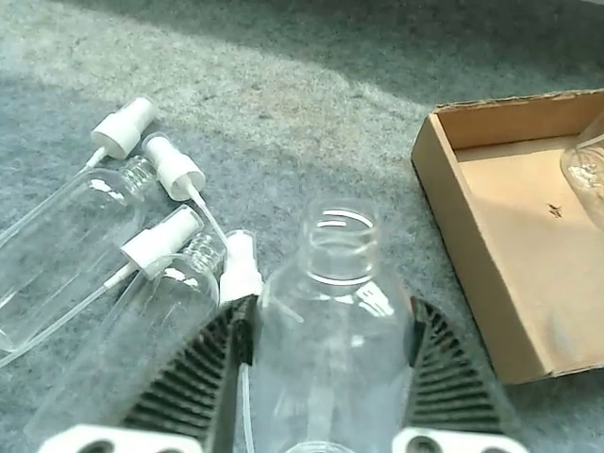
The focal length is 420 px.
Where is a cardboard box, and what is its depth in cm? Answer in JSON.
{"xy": [492, 255], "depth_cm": 21.4}
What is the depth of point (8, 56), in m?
0.292
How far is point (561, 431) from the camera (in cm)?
21.8
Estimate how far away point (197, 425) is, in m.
0.081
